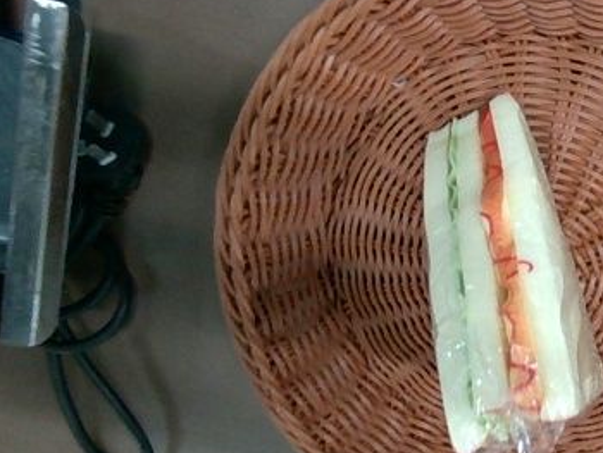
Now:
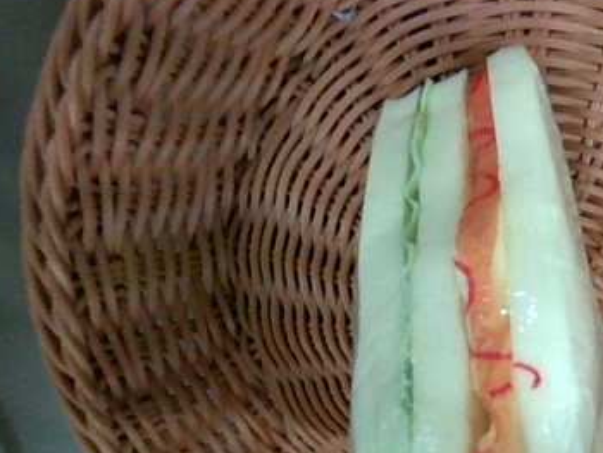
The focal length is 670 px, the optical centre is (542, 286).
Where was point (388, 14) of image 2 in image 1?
[426, 81]
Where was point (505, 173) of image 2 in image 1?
[505, 163]
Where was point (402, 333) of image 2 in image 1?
[455, 254]
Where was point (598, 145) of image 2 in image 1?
[559, 148]
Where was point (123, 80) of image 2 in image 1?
[277, 133]
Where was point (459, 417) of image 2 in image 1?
[490, 293]
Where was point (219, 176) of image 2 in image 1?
[323, 191]
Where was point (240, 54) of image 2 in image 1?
[338, 112]
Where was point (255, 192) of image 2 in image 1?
[346, 199]
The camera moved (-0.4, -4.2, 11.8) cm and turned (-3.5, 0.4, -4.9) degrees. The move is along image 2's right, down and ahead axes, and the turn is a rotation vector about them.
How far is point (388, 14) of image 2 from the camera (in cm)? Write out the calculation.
In image 1: (426, 81)
Lens distortion: small
Without the rotation = (426, 81) rotated by (3.5, -0.4, 4.9) degrees = (439, 25)
Shift in x = 439 - 388 = 51 px
Pixels from centre = 439 - 542 = -103 px
Depth = (focal length × move right - pixels from centre × move ahead) / shift = (670 × (-0.4) - (-103) × 11.8) / 51 = (-268 - (-1215.4)) / 51 = 947.4 / 51 = 18.6 cm
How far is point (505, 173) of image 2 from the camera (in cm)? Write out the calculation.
In image 1: (505, 163)
Lens distortion: small
Without the rotation = (505, 163) rotated by (3.5, -0.4, 4.9) degrees = (512, 117)
Shift in y = 117 - 173 = -56 px
Pixels from centre = 117 - 286 = -169 px
Depth = (focal length × move down - pixels from centre × move ahead) / shift = (670 × (-4.2) - (-169) × 11.8) / (-56) = (-2814 - (-1994.2)) / (-56) = -819.8 / (-56) = 14.6 cm
